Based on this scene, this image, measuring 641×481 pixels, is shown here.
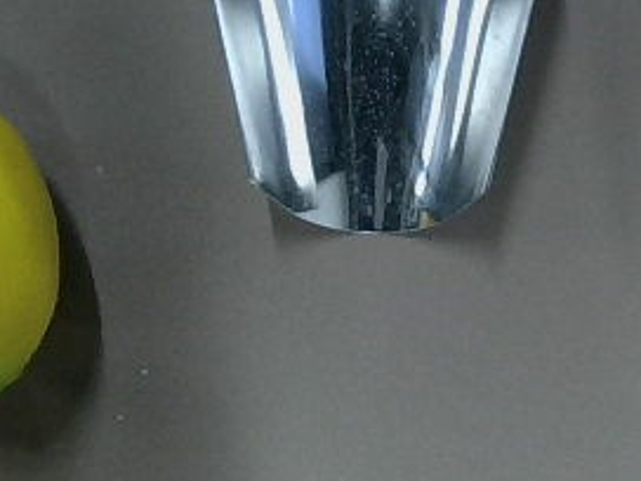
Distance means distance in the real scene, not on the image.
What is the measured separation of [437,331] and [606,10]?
0.112 m

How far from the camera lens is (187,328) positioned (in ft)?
1.137

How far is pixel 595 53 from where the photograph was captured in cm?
33.5

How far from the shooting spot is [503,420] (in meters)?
0.336

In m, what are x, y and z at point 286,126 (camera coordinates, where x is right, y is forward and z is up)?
(-0.010, 0.323, 0.033)

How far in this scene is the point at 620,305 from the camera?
0.333m

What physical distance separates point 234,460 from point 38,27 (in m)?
0.149

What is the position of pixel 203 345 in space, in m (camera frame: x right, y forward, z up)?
(-0.037, 0.346, -0.033)

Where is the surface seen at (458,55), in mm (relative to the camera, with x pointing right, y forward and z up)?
(40, 315, 53)

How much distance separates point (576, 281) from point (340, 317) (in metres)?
0.074

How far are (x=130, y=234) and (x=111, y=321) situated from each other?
1.11 inches

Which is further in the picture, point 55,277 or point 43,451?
point 43,451

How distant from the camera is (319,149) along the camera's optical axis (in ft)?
1.066

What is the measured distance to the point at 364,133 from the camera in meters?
0.322

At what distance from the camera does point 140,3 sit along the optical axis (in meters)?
0.349

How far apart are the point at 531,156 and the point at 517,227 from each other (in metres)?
0.022

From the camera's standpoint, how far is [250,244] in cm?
34.5

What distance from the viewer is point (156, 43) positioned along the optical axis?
349mm

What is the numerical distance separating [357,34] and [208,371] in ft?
0.375
